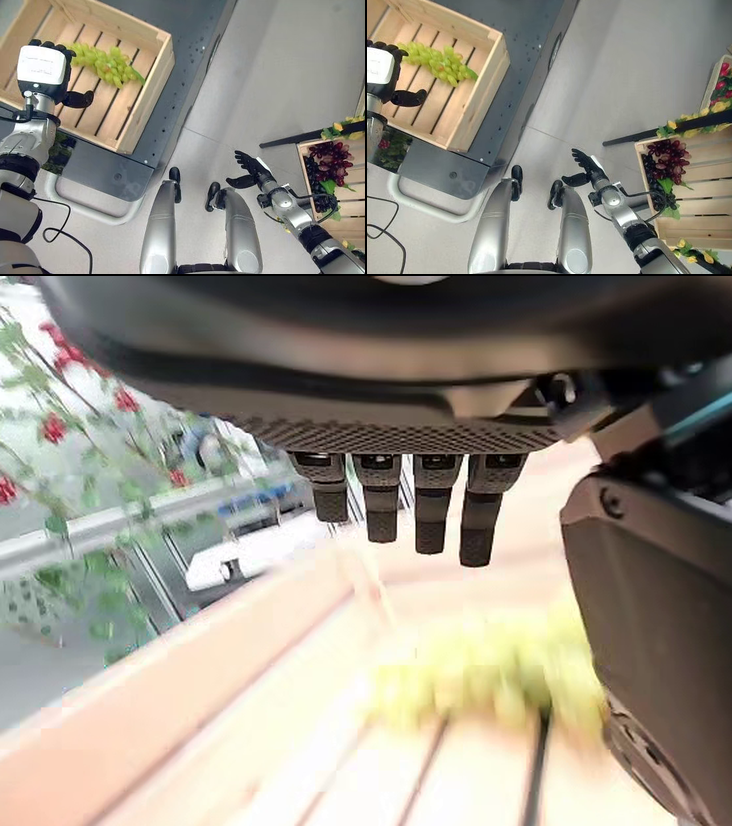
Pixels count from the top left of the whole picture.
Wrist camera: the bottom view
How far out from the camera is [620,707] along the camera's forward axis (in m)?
0.08

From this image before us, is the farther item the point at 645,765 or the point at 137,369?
the point at 645,765

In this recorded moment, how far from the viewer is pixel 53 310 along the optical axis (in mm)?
55

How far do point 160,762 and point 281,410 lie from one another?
0.27 m

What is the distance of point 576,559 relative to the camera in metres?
0.08

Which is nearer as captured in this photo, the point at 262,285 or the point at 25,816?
the point at 262,285

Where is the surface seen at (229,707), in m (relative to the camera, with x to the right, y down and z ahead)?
(-0.101, 0.116, 0.297)

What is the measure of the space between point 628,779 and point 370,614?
29.7 centimetres

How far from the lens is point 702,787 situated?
0.07m

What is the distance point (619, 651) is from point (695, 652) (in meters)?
0.02

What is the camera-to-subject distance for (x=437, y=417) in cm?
6.6

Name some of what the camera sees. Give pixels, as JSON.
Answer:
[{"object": "green grapes", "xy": [485, 669]}]

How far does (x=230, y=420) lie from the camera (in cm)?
7.1

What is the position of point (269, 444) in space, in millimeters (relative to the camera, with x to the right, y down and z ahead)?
(-20, -22, 85)

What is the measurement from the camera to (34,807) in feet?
0.65

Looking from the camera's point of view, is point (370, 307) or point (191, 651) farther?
point (191, 651)

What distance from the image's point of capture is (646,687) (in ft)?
0.23

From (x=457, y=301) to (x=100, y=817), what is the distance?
28.6 cm
